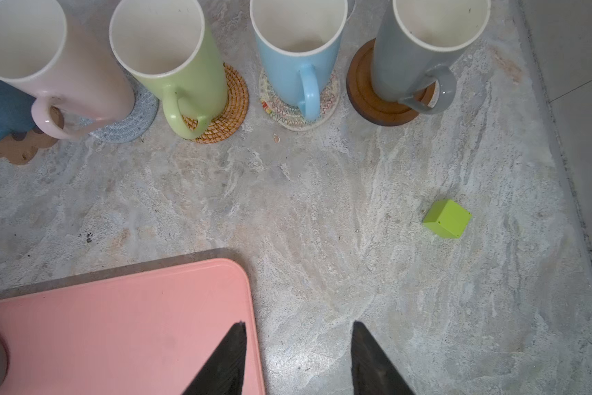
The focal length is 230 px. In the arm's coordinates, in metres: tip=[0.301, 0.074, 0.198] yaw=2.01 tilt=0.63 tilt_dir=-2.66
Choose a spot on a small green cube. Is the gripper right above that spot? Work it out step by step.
Small green cube: at (446, 219)
Spot straight below the gripper: (301, 273)
Offset right in the picture ≈ 0.160 m
Offset up in the picture ≈ 0.058 m
Picture right, in the arm's axes = (cos(yaw), sin(yaw)) = (cos(2.01), sin(2.01)) = (-0.425, 0.905)
Picture up, in the arm's axes = (-sin(yaw), cos(yaw)) = (-0.905, -0.425)
Move = offset right * picture right + offset up * picture up = 0.160 * (-0.425, 0.905) + 0.058 * (-0.905, -0.425) = (-0.120, 0.120) m
Target = tip + move = (0.301, 0.074) + (-0.120, 0.120) = (0.181, 0.194) m
Length of the move = sqrt((-0.120)^2 + 0.120^2) = 0.170 m
Lined up (within 0.02 m)? 0.170 >= 0.02, so no
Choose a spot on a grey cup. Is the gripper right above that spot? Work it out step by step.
Grey cup: at (421, 53)
Spot straight below the gripper: (301, 273)
Offset right in the picture ≈ 0.102 m
Offset up in the picture ≈ 0.181 m
Picture right, in the arm's axes = (cos(yaw), sin(yaw)) = (cos(2.01), sin(2.01)) = (-0.425, 0.905)
Picture up, in the arm's axes = (-sin(yaw), cos(yaw)) = (-0.905, -0.425)
Move = offset right * picture right + offset up * picture up = 0.102 * (-0.425, 0.905) + 0.181 * (-0.905, -0.425) = (-0.207, 0.015) m
Target = tip + move = (0.301, 0.074) + (-0.207, 0.015) = (0.094, 0.089) m
Length of the move = sqrt((-0.207)^2 + 0.015^2) = 0.208 m
Lined up (within 0.02 m)? 0.208 >= 0.02, so no
